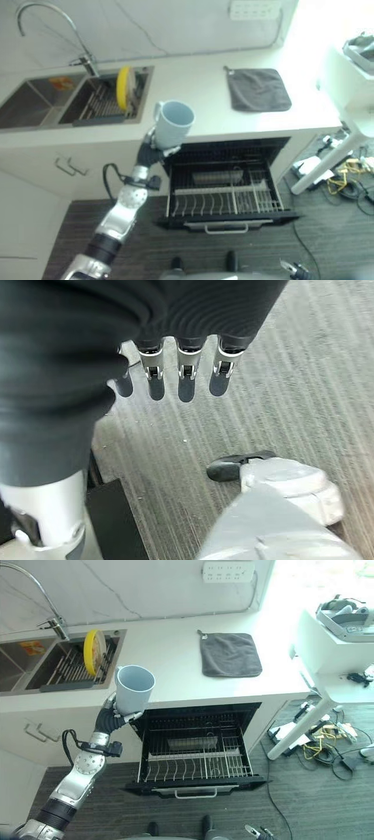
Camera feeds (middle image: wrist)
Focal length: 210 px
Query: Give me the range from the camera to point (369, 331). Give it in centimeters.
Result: The estimated depth of point (369, 331) from the camera is 55.9 cm.
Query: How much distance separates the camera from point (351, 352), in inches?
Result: Point (351, 352) appears at a camera distance of 22.3 in.
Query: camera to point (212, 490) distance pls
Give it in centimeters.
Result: From where the picture was taken, point (212, 490) is about 64.4 cm away.
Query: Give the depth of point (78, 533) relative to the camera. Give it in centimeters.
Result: Point (78, 533) sits 9.2 cm from the camera.
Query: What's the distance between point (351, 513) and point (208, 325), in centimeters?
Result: The direct distance between point (351, 513) and point (208, 325) works out to 68.4 cm.
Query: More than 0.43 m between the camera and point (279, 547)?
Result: No
